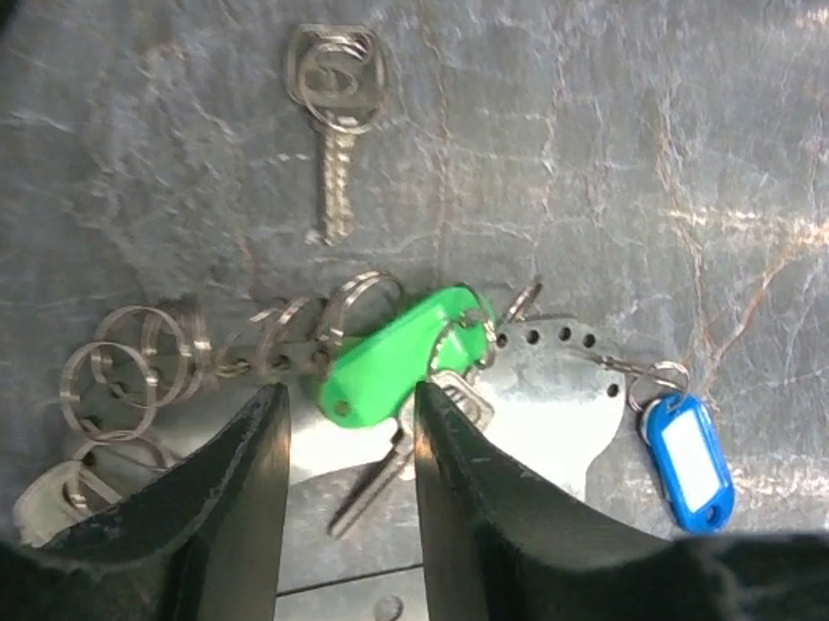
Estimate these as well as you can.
Q1. If you cut the photo vertically between the key at (335, 53) and the blue tag at (679, 428), would the blue tag at (679, 428) be on the right-hand piece?
A1. yes

Q2. If the image were mirrored left-to-right, which side would the blue tag at (679, 428) be on relative to the green tag at (383, 365), left or right?
A2. left

